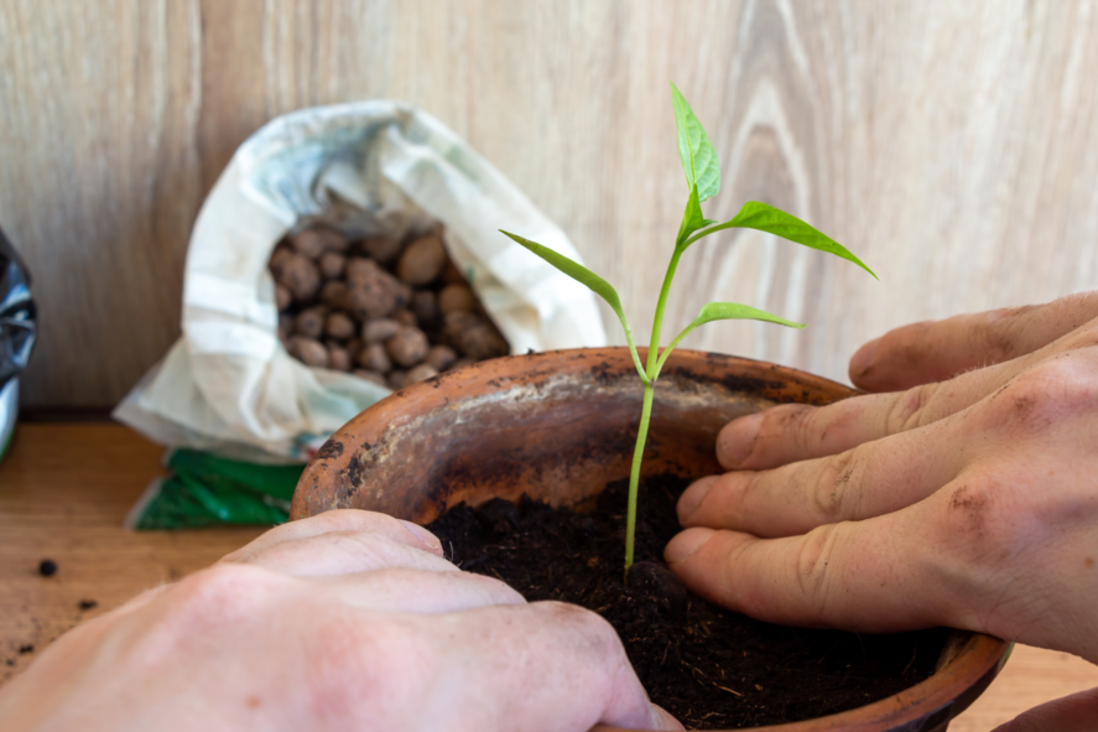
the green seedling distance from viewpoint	28.9 centimeters
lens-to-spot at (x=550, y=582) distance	31.7 centimeters
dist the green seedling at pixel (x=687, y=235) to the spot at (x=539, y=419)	10.4 centimeters
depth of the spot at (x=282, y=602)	20.1 centimeters
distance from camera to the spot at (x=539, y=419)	36.4 centimeters
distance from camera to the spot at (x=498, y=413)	35.7 centimeters
